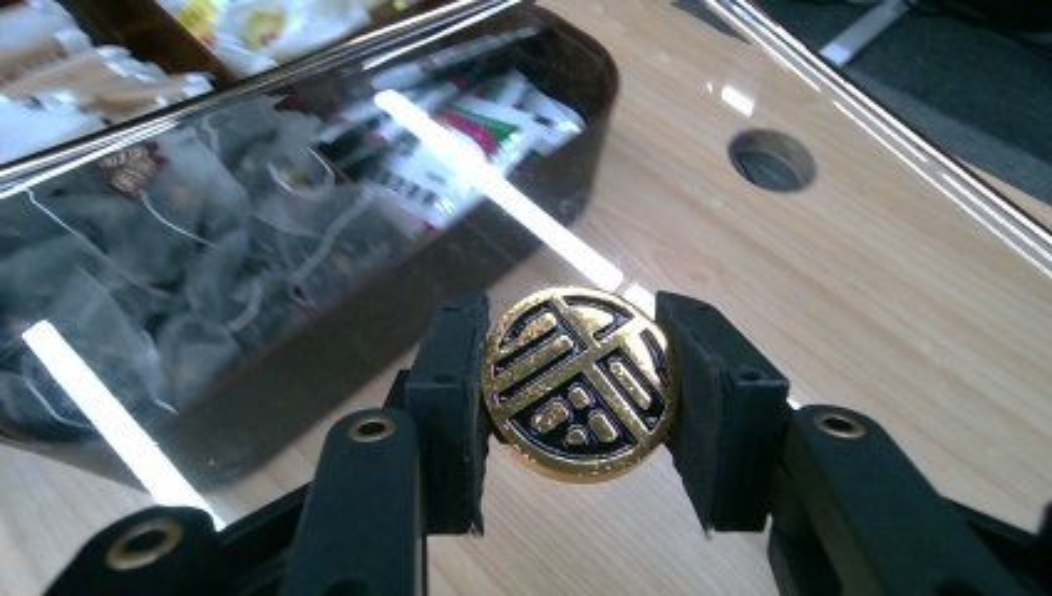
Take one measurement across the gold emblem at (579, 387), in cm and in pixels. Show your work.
Physical size ≈ 3.1 cm
Edges: (579, 289), (579, 480)
Size in pixels = 480 − 289 = 191 px
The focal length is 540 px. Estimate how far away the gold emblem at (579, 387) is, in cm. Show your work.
Depth = focal length × physical size ÷ size in pixels = 540 × 3.1 ÷ 191 = 8.8 cm
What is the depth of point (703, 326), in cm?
8.7
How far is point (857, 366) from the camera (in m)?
0.239
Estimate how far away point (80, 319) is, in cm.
16.8
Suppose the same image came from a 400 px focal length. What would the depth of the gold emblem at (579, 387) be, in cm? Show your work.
Depth = focal length × physical size ÷ size in pixels = 400 × 3.1 ÷ 191 = 6.5 cm
